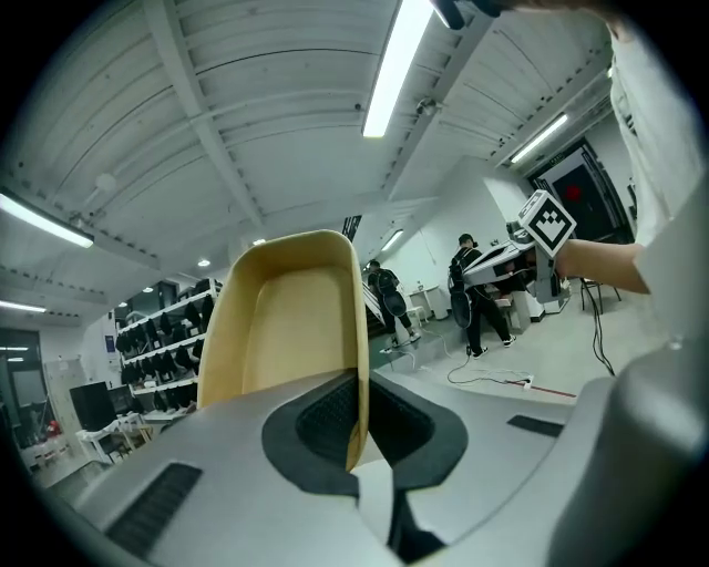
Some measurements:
Question: Depth estimate for pixel (501, 238), please.
Answer: Maybe 2.14 meters.

Question: Which is nearest the camera out of pixel (221, 204) and pixel (464, 192)?
Answer: Looks like pixel (221, 204).

Question: For pixel (376, 205) and pixel (238, 194), how much farther from the camera is the first?
Answer: By about 1.21 meters.

Question: Give the 3D distance separating pixel (427, 347) and pixel (464, 192).
Answer: I'd say 2.78 meters.

